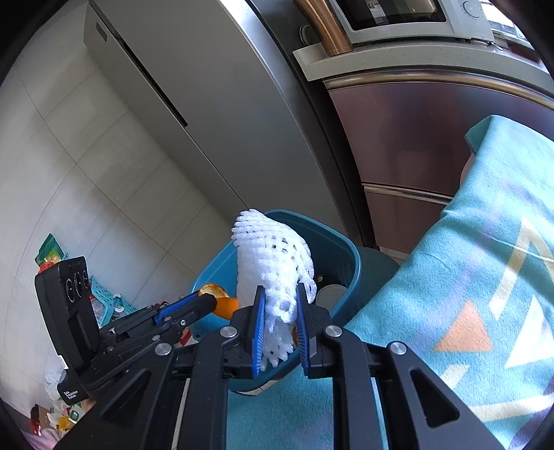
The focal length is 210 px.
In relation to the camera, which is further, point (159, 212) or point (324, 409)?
point (159, 212)

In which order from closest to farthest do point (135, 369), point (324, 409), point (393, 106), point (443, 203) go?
point (135, 369) < point (324, 409) < point (393, 106) < point (443, 203)

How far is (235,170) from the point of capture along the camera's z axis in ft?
2.543

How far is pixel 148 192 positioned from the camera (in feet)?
3.411

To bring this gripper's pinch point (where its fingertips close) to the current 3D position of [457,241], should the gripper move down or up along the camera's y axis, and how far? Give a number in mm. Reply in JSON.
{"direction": "up", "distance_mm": 36}

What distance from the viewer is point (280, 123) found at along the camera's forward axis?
0.453m

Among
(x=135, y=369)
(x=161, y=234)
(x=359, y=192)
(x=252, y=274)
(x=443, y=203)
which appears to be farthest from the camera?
(x=161, y=234)

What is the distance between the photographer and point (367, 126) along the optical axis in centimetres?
42.1

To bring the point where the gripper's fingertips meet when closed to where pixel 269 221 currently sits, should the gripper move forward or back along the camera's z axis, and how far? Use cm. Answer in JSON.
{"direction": "forward", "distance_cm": 2.6}

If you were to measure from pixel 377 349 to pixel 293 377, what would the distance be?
61 millimetres

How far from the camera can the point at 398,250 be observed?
730 millimetres

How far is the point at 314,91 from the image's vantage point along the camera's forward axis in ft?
1.395

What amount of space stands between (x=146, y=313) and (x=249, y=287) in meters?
0.142

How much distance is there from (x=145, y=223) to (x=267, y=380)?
48.12 inches

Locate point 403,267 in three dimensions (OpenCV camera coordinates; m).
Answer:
(0.077, 0.017, 0.115)

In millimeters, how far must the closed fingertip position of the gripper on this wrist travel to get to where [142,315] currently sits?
157

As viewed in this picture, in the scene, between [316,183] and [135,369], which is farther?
[316,183]

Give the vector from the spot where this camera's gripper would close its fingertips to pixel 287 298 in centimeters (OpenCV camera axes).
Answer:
(0.3, -0.6, -2.3)

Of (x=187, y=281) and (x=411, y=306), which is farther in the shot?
(x=187, y=281)

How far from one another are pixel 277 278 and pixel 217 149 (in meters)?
0.731

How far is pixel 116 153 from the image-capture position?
84.1 centimetres

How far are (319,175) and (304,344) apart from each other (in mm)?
524

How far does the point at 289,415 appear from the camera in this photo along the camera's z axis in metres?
0.089

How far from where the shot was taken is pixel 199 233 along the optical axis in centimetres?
134.1

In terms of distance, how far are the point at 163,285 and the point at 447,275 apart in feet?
4.784

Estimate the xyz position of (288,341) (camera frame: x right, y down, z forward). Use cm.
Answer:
(0.6, 6.0, 11.6)

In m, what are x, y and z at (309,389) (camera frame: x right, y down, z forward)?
(0.017, 0.082, 0.095)
